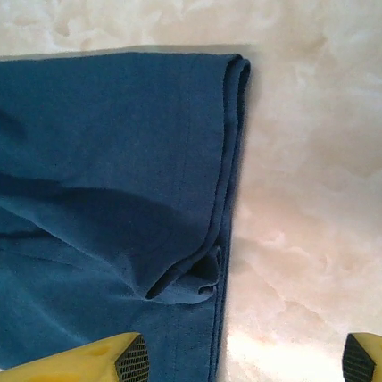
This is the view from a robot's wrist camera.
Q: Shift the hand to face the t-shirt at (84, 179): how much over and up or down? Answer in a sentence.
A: Jog 90 mm left and 6 mm up.
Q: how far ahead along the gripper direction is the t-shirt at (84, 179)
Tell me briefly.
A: 119 mm or so.
